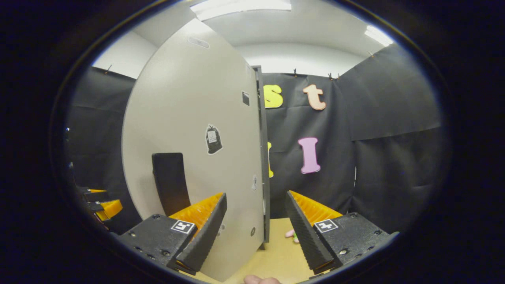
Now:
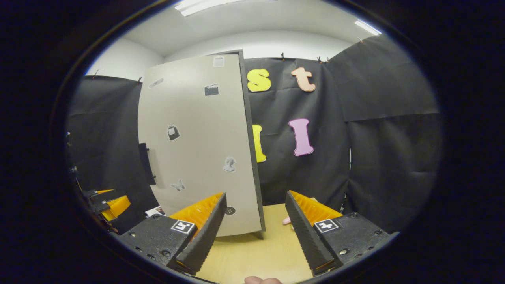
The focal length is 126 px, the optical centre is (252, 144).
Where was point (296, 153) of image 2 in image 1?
[303, 171]
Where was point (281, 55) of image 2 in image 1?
[294, 71]
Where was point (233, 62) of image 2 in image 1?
[252, 80]
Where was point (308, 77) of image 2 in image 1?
[319, 95]
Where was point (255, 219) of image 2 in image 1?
[260, 231]
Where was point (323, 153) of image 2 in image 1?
[329, 171]
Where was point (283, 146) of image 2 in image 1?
[290, 164]
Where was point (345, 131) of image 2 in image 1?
[351, 149]
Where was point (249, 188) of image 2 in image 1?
[259, 205]
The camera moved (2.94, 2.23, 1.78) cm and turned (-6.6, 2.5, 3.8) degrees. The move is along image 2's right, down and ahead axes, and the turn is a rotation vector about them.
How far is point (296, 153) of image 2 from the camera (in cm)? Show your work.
In image 1: (303, 171)
Lens distortion: too large to triangulate
Depth by eye ≈ 85.8 cm
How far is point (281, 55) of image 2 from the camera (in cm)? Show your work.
In image 1: (294, 71)
Lens distortion: too large to triangulate
Depth by eye ≈ 88.1 cm
